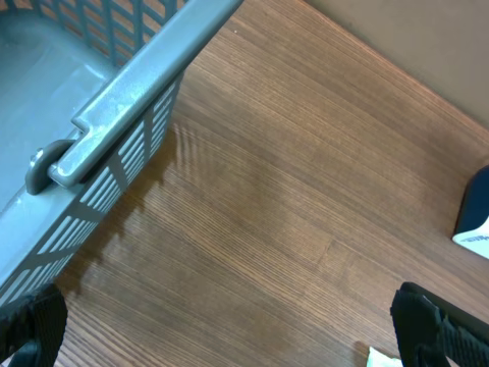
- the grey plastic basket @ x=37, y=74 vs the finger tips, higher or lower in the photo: higher
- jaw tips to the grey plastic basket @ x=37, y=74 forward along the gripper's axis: 0.309 metres
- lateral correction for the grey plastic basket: left
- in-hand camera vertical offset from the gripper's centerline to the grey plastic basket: up 0.021 metres
